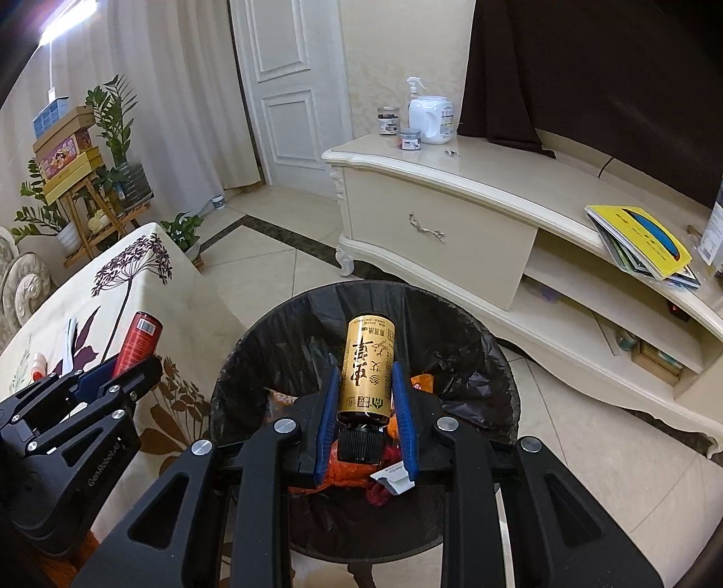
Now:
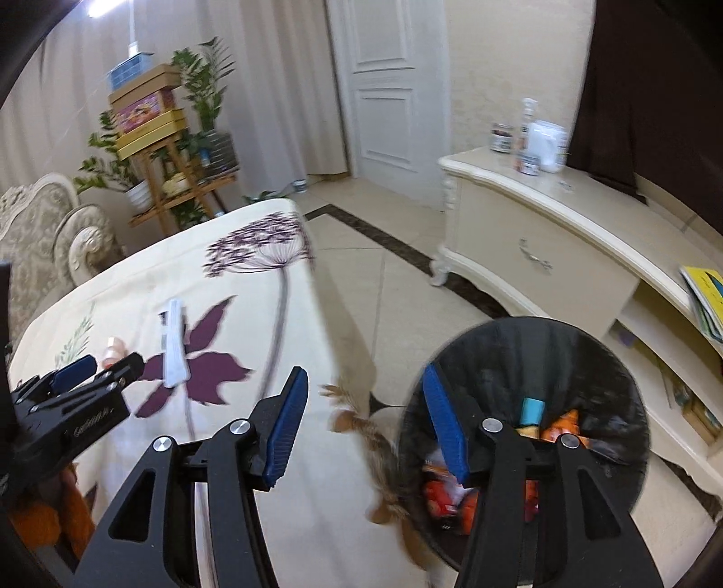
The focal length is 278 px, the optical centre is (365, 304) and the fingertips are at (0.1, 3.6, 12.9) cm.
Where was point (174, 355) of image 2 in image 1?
[67, 356]
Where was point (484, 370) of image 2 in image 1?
[310, 341]
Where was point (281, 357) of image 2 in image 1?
[112, 341]
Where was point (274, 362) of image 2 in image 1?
[108, 345]
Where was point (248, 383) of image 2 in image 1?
[95, 361]
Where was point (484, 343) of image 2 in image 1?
[298, 314]
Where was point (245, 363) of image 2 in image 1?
[95, 350]
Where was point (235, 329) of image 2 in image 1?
[95, 329]
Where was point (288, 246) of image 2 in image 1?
[139, 261]
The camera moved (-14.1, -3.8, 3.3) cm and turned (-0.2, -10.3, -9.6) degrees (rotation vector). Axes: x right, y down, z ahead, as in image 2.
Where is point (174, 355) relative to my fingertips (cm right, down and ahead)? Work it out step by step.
In image 1: (67, 356)
Lens distortion: too large to triangulate
Estimated depth ≈ 18.0 cm
Right of the camera ≈ -15.2 cm
Down from the camera ≈ 4.1 cm
From the fingertips = (right, down, depth) - fingertips = (-15.2, 4.1, 18.0) - (0.1, 3.6, 12.9) = (-15.3, 0.5, 5.1) cm
Is that point where the fingertips would close? no
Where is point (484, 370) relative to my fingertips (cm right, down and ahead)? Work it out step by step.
In image 1: (310, 341)
Lens distortion: too large to triangulate
Estimated depth ≈ 26.8 cm
Right of the camera ≈ 12.6 cm
Down from the camera ≈ 7.0 cm
From the fingertips = (right, down, depth) - fingertips = (12.6, 7.0, 26.8) - (0.1, 3.6, 12.9) = (12.5, 3.4, 13.9) cm
Is that point where the fingertips would close? no
